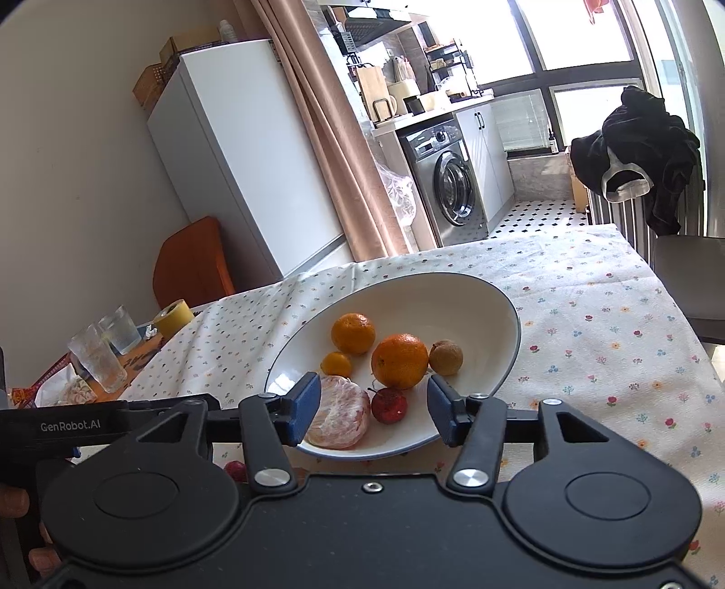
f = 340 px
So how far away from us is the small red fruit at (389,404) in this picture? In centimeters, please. 22.4cm
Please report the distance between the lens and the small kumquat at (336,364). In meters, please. 0.283m
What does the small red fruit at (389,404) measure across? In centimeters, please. 2.7cm
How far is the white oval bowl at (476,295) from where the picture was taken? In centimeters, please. 28.0cm
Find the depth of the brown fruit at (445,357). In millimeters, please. 239mm
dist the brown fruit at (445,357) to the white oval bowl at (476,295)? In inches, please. 2.8in
